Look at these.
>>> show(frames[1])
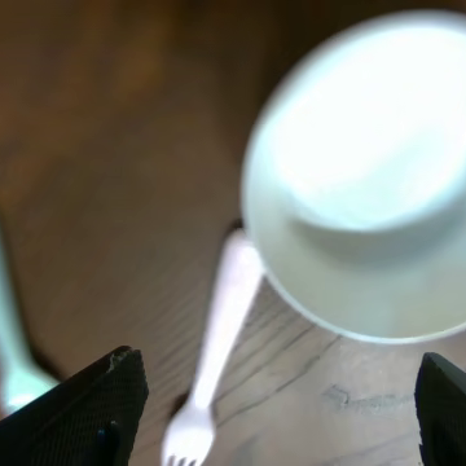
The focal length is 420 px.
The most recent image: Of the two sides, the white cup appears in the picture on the right.
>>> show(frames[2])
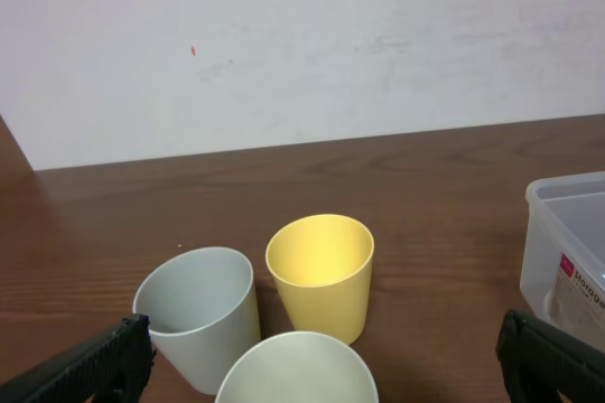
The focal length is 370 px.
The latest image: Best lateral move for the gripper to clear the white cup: right.
